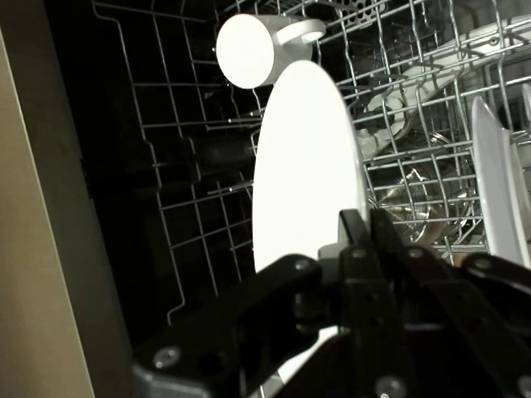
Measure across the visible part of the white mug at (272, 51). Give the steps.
Actual span ~ 11.9 cm
Edge pixels: (215, 50), (311, 53)
Apparent span = sqrt((311 - 215)**2 + (53 - 50)**2) = 96 px
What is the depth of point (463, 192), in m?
0.469
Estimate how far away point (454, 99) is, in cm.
44.8
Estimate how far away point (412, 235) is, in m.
0.516
